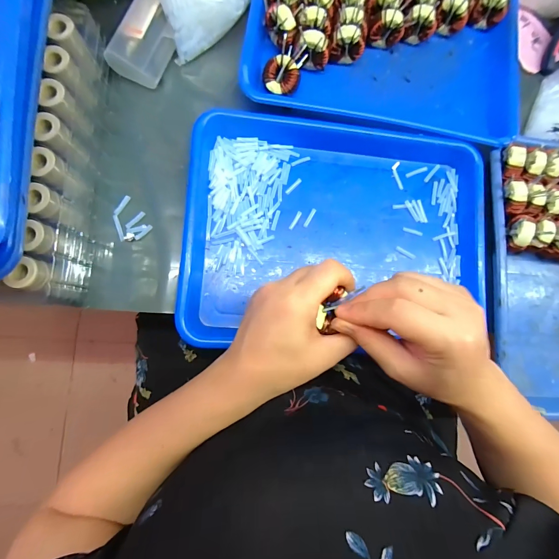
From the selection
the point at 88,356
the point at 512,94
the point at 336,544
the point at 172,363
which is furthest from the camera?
the point at 88,356

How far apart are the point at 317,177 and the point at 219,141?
0.384ft

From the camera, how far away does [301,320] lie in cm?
21.5

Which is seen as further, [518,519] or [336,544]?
[518,519]

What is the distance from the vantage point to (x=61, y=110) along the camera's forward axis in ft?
0.91

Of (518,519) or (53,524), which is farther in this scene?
(53,524)

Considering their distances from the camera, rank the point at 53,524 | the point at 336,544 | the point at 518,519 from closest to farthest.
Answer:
the point at 336,544, the point at 518,519, the point at 53,524

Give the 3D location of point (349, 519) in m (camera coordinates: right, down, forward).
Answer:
(0.041, 0.141, 0.174)

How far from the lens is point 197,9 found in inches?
11.89

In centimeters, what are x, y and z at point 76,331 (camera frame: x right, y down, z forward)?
(-64.7, 16.7, 94.8)

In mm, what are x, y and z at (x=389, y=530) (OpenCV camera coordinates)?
(65, 149, 176)

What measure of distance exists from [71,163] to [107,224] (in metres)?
0.07

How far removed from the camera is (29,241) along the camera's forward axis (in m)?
0.25

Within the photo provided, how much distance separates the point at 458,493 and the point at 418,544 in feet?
0.15

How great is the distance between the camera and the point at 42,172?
0.26m

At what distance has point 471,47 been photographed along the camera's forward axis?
39.3 centimetres

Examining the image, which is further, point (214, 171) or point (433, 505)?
point (214, 171)

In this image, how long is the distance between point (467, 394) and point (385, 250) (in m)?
0.19

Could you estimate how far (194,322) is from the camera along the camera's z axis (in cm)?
30.0

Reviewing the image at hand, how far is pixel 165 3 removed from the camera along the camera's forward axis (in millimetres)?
306

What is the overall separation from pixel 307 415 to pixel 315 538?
10.4 cm

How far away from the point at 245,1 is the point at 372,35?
154 millimetres

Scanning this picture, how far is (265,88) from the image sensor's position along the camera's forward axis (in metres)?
0.34
